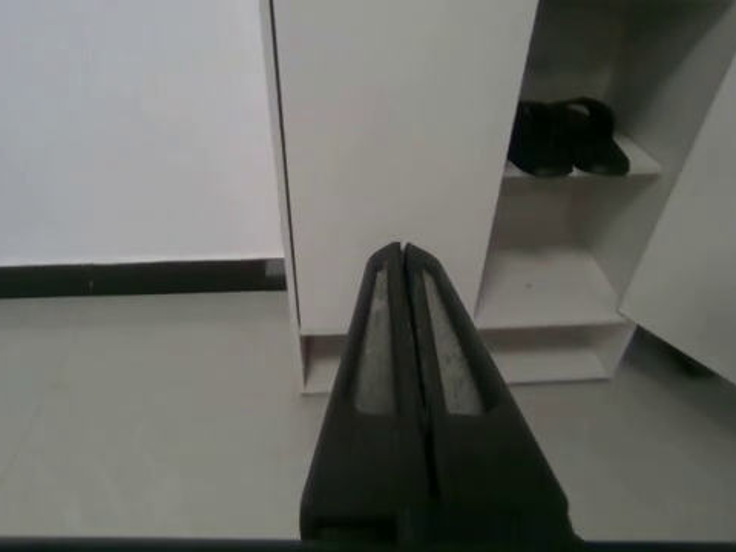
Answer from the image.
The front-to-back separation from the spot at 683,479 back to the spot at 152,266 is 8.6 inches.
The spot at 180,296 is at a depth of 38.5 inches.
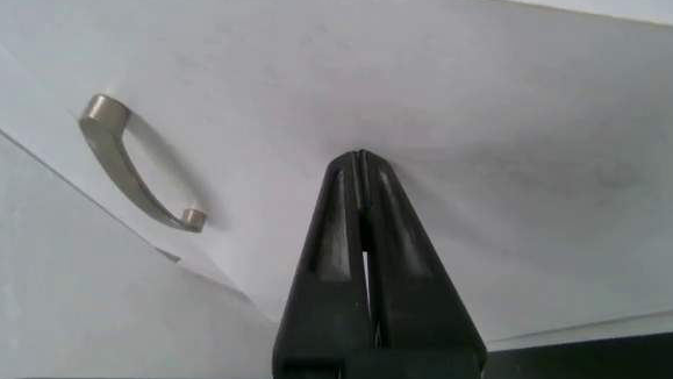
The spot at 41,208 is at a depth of 36.6 inches.
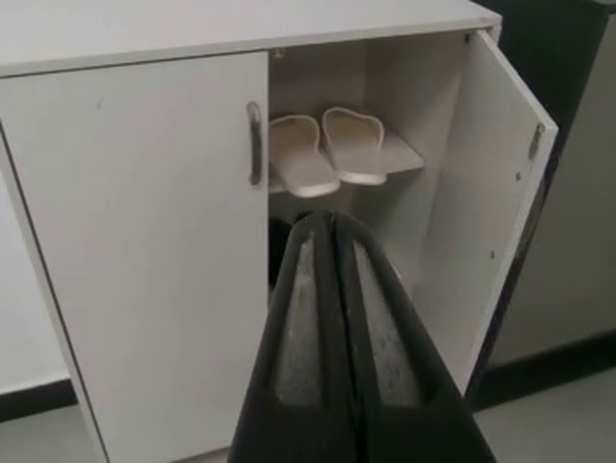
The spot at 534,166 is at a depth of 23.2 inches.
